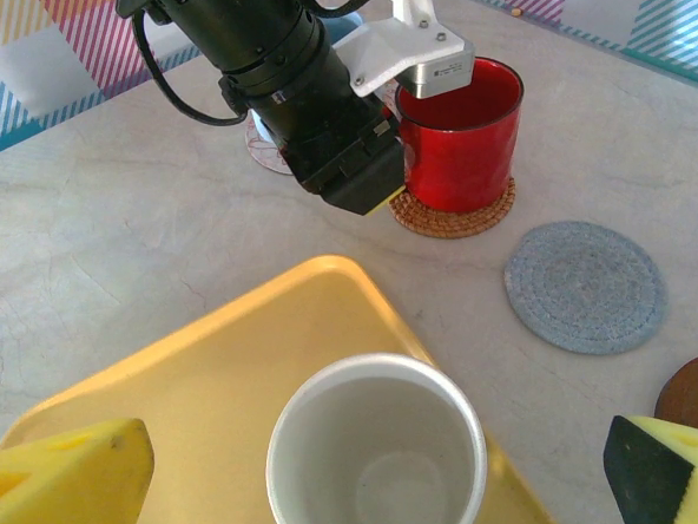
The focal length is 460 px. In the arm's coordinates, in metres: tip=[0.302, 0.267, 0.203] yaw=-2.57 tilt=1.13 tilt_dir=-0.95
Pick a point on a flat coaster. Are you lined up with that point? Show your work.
Flat coaster: at (586, 287)
Going straight down, the gripper lands: below the image
Offset right in the image: about 0.126 m
Offset up in the image: about 0.155 m
Image right, in the arm's axes = (cos(yaw), sin(yaw)) = (cos(-2.57), sin(-2.57)) = (-0.841, -0.541)
Image up, in the arm's axes = (-sin(yaw), cos(yaw)) = (0.541, -0.841)
Move = offset right * image right + offset up * image up = 0.126 * (-0.841, -0.541) + 0.155 * (0.541, -0.841) = (-0.022, -0.199) m
Goal = tip + move = (0.302, 0.267) + (-0.022, -0.199) = (0.280, 0.068) m
Distance to move = sqrt((-0.022)^2 + (-0.199)^2) = 0.200 m
Lined up (within 0.02 m)? 0.200 >= 0.02, so no
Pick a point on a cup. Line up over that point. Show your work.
Cup: at (460, 132)
Going straight down, the gripper lands: below the image
Offset right in the image: about 0.047 m
Offset up in the image: about 0.222 m
Image right, in the arm's axes = (cos(yaw), sin(yaw)) = (cos(-2.57), sin(-2.57)) = (-0.841, -0.541)
Image up, in the arm's axes = (-sin(yaw), cos(yaw)) = (0.541, -0.841)
Move = offset right * image right + offset up * image up = 0.047 * (-0.841, -0.541) + 0.222 * (0.541, -0.841) = (0.081, -0.212) m
Goal = tip + move = (0.302, 0.267) + (0.081, -0.212) = (0.383, 0.055) m
Distance to move = sqrt(0.081^2 + (-0.212)^2) = 0.227 m
Already lined up (within 0.02 m)? 0.227 >= 0.02, so no
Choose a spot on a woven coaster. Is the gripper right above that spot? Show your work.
Woven coaster: at (455, 216)
Going straight down, the gripper lands: below the image
Offset right in the image: about 0.046 m
Offset up in the image: about 0.231 m
Image right, in the arm's axes = (cos(yaw), sin(yaw)) = (cos(-2.57), sin(-2.57)) = (-0.841, -0.541)
Image up, in the arm's axes = (-sin(yaw), cos(yaw)) = (0.541, -0.841)
Move = offset right * image right + offset up * image up = 0.046 * (-0.841, -0.541) + 0.231 * (0.541, -0.841) = (0.086, -0.219) m
Goal = tip + move = (0.302, 0.267) + (0.086, -0.219) = (0.388, 0.048) m
Distance to move = sqrt(0.086^2 + (-0.219)^2) = 0.235 m
Lined up (within 0.02 m)? 0.235 >= 0.02, so no
